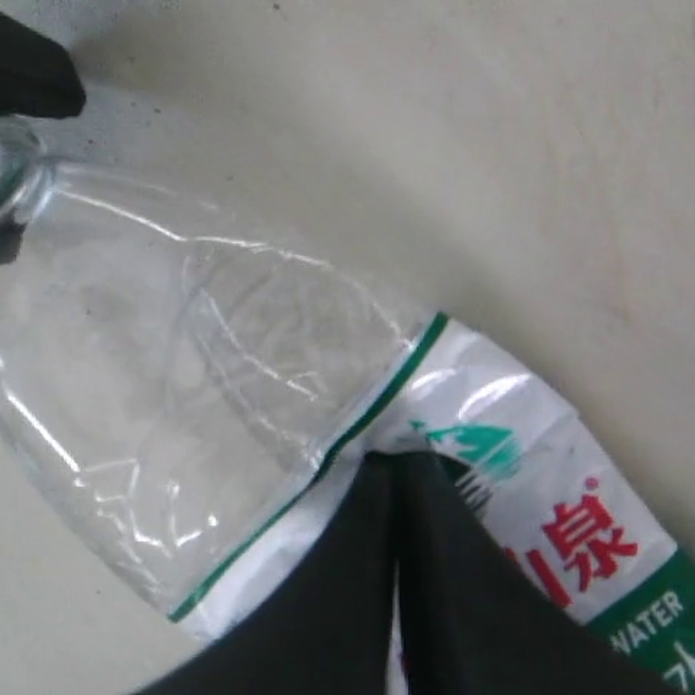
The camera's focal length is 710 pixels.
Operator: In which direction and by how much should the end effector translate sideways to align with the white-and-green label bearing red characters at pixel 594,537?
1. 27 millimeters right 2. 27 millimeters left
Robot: 1
